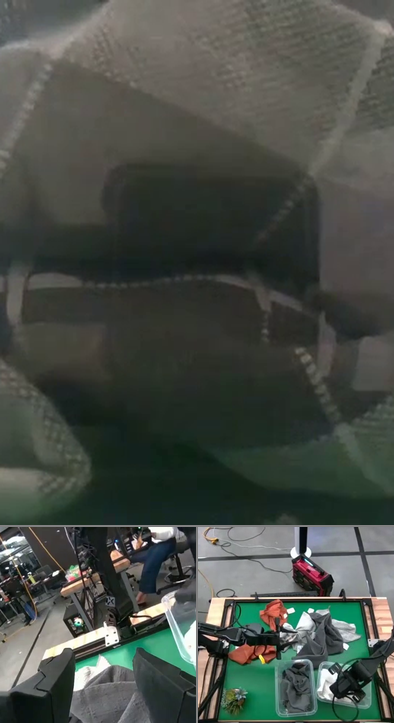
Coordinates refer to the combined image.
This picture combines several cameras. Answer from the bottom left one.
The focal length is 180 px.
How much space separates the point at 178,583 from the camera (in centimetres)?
260.7

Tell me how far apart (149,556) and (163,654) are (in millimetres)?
1988

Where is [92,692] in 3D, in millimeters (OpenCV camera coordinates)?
(-12, 132, 344)

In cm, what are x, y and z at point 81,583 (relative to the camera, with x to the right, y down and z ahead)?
(-17.4, -44.4, 187.9)

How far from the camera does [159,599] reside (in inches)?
99.04

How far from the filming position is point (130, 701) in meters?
0.302

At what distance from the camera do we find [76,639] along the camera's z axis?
80.4 cm

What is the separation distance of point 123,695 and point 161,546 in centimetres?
217.7

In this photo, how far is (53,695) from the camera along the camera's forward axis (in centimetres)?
6.1

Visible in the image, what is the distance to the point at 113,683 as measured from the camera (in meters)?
0.324

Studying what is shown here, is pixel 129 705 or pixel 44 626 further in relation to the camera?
pixel 44 626

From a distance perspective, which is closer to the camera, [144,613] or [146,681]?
[146,681]

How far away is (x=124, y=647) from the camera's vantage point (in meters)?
0.611

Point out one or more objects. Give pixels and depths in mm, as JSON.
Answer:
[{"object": "grey towel", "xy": [112, 690], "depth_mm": 318}]

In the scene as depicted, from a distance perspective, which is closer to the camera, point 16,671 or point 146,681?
point 146,681

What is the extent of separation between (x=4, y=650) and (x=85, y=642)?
3.612 meters

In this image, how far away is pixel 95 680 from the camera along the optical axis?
0.349 meters

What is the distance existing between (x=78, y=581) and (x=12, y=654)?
2.266 metres
